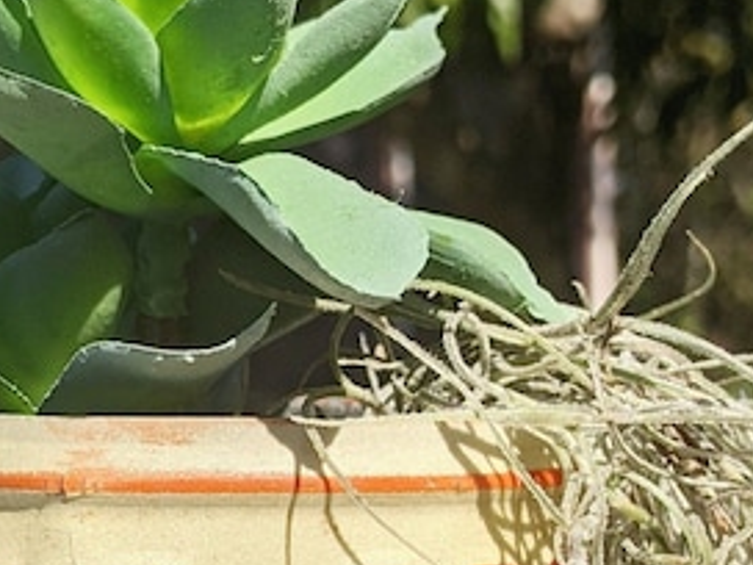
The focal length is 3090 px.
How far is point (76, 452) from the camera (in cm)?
30.9
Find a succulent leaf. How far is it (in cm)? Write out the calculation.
Location: (311, 220)
Endpoints: (148, 150), (419, 272)
Apparent size = sqrt((419 - 148)^2 + (272 - 150)^2) = 297 px
Actual size ≈ 3.0 cm
Distance from the camera = focal length * actual size / apparent size = 3090 * 3.0 / 297 = 31.2 cm
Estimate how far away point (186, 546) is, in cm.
31.0
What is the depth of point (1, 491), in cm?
31.3
